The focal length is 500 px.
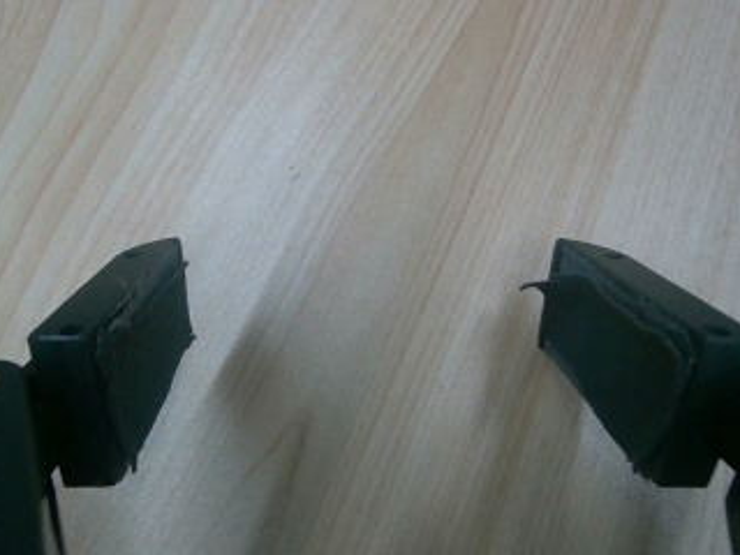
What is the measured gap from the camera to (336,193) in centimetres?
12.5

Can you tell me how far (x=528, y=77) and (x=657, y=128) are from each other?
0.109ft

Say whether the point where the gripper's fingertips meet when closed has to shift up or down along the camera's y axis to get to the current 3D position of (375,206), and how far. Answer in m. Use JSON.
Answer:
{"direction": "up", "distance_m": 0.019}

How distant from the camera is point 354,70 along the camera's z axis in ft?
0.45

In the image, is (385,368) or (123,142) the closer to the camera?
(385,368)

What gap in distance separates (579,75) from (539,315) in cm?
6.6

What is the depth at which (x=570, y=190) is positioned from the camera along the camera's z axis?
122mm

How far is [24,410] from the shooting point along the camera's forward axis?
5.8 cm

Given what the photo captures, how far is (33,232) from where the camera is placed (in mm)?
126

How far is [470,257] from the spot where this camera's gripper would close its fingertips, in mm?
24

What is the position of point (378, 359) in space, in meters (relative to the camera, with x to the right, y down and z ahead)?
(0.002, 0.018, 0.111)

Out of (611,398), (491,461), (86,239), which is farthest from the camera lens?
(86,239)

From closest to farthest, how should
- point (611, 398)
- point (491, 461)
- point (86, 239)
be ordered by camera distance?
point (611, 398) → point (491, 461) → point (86, 239)

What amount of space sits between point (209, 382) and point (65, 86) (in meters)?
0.10

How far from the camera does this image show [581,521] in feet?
0.33

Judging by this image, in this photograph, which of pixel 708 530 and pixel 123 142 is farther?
pixel 123 142

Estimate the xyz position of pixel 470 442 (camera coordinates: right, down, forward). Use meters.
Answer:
(0.020, 0.034, 0.105)

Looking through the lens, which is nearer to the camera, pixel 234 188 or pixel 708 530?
pixel 708 530

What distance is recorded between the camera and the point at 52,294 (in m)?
0.12

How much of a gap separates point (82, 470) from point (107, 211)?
0.259 ft

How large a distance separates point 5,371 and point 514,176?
11.0 centimetres

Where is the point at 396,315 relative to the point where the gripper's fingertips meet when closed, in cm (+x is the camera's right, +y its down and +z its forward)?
(0.5, 0.7, 0.2)

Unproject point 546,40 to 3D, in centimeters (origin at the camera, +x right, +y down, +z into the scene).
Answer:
(4.7, -6.3, 13.7)

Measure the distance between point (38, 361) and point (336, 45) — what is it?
4.52 inches

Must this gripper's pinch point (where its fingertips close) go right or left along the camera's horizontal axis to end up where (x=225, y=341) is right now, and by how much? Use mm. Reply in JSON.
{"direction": "left", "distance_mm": 34}

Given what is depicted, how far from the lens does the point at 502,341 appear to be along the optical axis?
111mm

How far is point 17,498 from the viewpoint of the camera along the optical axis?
47 mm
